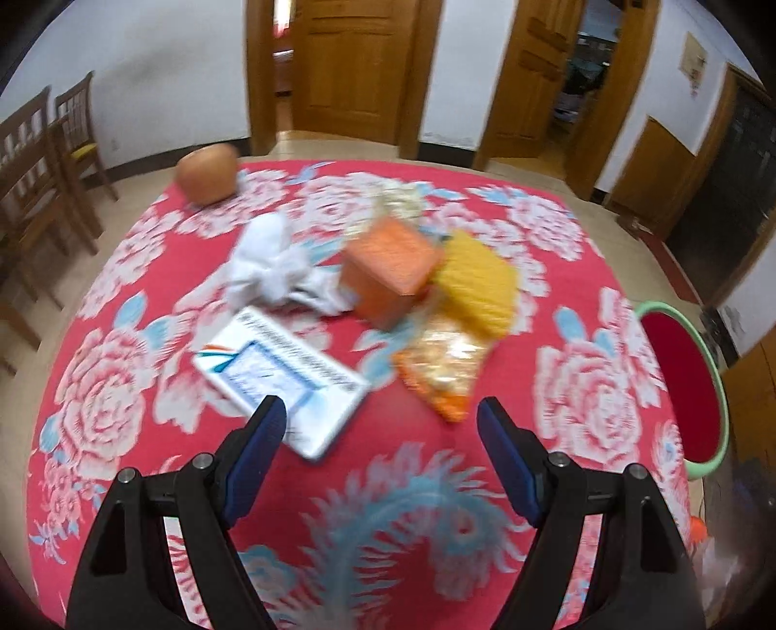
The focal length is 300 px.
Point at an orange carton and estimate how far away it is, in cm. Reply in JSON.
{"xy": [391, 272], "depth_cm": 15.6}
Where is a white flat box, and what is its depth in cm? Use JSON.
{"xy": [279, 371], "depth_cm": 14.4}
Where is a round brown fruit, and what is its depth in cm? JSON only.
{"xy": [206, 172], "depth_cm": 22.2}
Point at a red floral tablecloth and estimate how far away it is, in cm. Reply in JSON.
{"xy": [573, 388], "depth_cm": 17.8}
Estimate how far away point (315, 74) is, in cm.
138.7
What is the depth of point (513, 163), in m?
1.822
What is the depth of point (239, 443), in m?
0.079
